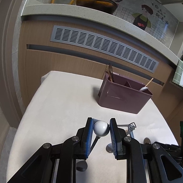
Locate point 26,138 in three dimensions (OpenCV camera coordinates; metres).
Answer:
(-0.158, 0.106, 0.168)

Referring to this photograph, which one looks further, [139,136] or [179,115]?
[179,115]

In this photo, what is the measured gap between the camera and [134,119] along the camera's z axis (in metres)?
0.325

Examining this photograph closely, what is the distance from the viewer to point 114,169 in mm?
162

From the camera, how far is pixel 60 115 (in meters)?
0.259

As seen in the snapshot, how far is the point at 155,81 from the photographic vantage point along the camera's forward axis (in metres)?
0.524

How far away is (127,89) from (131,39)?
0.904 feet

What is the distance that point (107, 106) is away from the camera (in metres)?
0.334

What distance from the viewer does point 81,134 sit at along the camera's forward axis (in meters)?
0.088

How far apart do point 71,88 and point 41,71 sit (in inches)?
9.20

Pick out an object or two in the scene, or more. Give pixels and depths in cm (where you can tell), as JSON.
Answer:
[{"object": "wooden handle", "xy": [149, 81], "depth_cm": 35.3}, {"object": "maroon utensil box", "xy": [123, 96], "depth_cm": 30.5}, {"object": "cloth-covered table", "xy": [63, 102], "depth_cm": 30.3}, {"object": "grey vent grille", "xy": [103, 48], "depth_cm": 41.1}, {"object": "stone counter", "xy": [85, 12]}, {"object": "white round-bowled ladle spoon", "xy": [101, 128], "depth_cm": 10.7}]

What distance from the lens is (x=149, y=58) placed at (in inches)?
17.06

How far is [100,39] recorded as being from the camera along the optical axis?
0.386 metres

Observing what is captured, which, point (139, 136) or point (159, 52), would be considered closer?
point (139, 136)

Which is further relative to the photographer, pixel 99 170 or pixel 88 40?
pixel 88 40

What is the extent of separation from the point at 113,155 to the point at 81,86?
0.295 metres

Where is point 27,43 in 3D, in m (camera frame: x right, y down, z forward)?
(-0.339, -0.249, 0.364)

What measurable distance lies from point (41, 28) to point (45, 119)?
0.403 m
